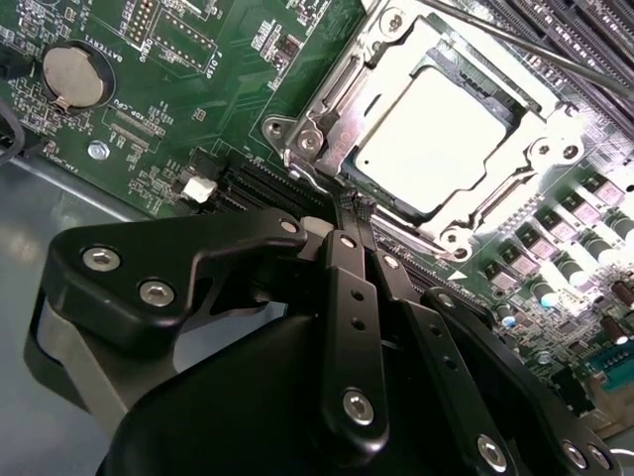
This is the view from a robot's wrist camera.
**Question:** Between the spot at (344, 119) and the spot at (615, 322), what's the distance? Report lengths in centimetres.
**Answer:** As the crow flies, the spot at (344, 119) to the spot at (615, 322) is 16.1 cm.

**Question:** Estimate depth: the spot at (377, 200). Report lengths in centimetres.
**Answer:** In this image, the depth of the spot at (377, 200) is roughly 15.8 cm.

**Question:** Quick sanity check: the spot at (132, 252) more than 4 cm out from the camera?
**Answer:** Yes

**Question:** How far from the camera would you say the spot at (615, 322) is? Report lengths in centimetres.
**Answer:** The estimated depth of the spot at (615, 322) from the camera is 18.2 cm.

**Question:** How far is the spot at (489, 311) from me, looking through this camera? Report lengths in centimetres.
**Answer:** From the lens, the spot at (489, 311) is about 18.4 cm away.

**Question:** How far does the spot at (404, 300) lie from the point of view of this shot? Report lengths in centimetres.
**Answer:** The scene depth at the spot at (404, 300) is 10.4 cm.

